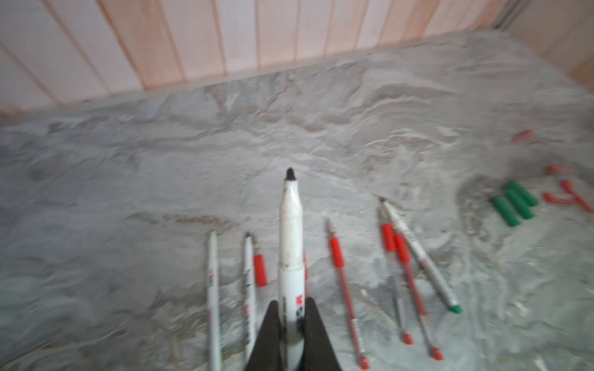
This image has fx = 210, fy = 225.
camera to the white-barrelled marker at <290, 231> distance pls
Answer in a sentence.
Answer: Measured from the camera, the white-barrelled marker at <290, 231> is 8.0 cm away.
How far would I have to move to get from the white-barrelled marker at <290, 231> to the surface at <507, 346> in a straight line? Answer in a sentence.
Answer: Going straight from the white-barrelled marker at <290, 231> to the surface at <507, 346> covers 28.7 cm.
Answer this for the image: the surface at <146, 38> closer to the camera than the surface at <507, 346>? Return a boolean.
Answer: false
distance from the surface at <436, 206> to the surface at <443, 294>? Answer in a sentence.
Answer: A string stretched from the surface at <436, 206> to the surface at <443, 294> would measure 10.4 cm.
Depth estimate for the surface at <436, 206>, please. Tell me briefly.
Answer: The surface at <436, 206> is at a depth of 27.7 cm.
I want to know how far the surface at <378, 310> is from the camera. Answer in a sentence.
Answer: Measured from the camera, the surface at <378, 310> is 21.3 cm away.
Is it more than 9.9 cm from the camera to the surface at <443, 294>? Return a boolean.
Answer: true
